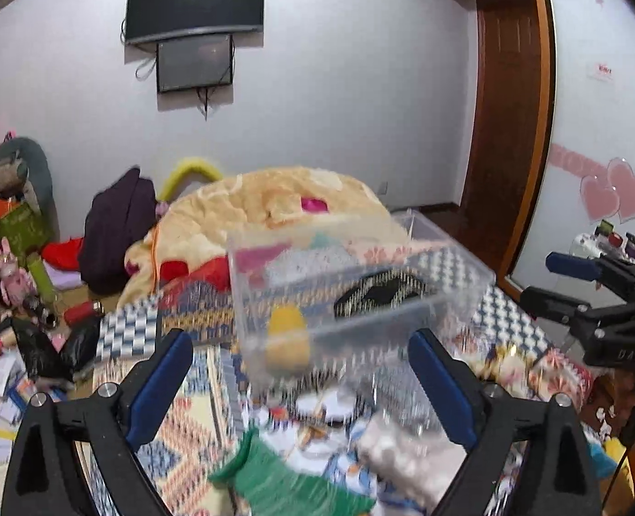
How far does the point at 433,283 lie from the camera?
36.0 centimetres

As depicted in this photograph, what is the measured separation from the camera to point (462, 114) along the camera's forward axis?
1.912 metres

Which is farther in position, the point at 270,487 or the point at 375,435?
the point at 375,435

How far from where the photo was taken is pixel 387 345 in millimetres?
248

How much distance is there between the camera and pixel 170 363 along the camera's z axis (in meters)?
0.081

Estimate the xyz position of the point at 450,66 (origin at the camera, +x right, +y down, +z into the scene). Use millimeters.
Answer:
(1066, -1477, 1639)

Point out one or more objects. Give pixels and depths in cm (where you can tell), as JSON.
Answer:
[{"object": "clear plastic bin", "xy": [460, 270]}, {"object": "beige blanket", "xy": [282, 205], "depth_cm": 79.9}, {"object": "green cloth", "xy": [301, 497]}, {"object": "wooden door", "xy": [511, 118], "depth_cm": 152.8}, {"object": "dark garment", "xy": [118, 229], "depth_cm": 65.7}, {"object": "yellow sponge", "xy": [286, 335], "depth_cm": 19.5}]

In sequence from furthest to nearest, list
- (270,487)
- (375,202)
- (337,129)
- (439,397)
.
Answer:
(337,129) > (375,202) > (270,487) > (439,397)

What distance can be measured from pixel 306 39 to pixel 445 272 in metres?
1.571

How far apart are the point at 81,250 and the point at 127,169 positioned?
85.0 cm

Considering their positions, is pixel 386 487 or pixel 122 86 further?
pixel 122 86

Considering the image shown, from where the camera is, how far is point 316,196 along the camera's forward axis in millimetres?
864

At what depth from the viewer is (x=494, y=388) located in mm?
66

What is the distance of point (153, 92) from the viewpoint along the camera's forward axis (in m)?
1.092

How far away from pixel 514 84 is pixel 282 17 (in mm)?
1667

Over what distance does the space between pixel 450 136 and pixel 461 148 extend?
20.2 cm

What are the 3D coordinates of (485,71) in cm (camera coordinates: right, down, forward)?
(138.1, -147.1, 157.7)

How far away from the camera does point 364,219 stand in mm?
353
